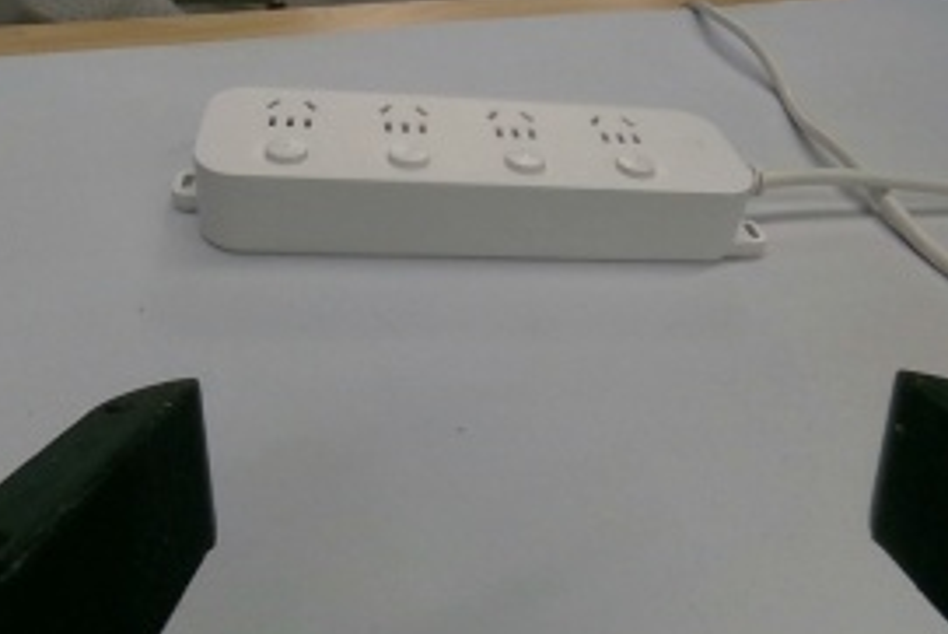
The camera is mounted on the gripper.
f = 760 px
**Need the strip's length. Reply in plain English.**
That's around 197 mm.

